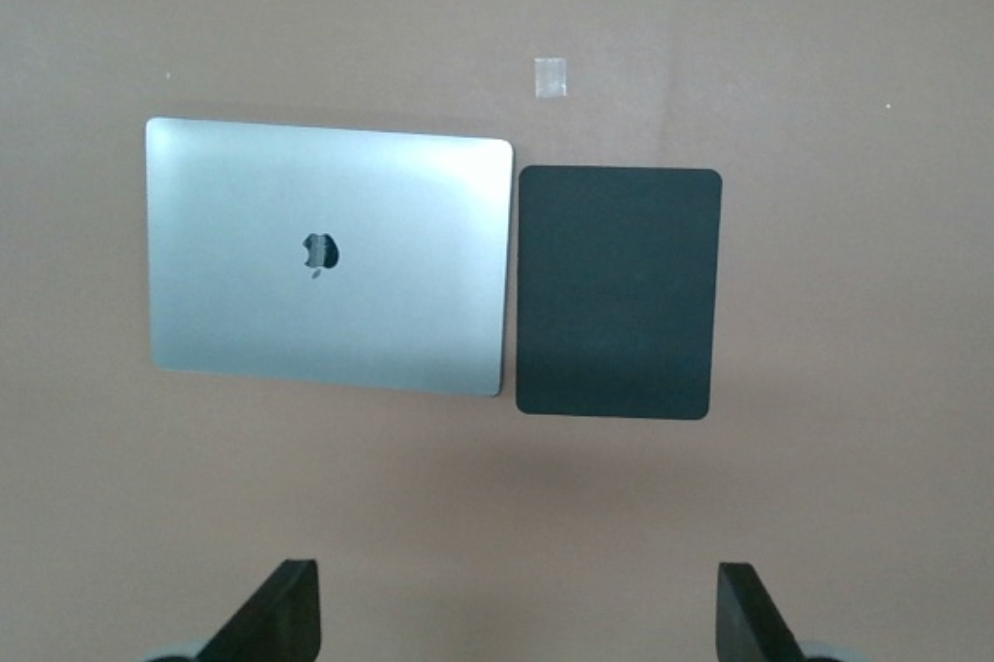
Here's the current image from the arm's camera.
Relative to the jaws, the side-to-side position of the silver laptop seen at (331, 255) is 0.181 m left.
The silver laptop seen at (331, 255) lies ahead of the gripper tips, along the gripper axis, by 0.400 m.
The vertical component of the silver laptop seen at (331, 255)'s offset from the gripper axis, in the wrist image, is 0.083 m up.
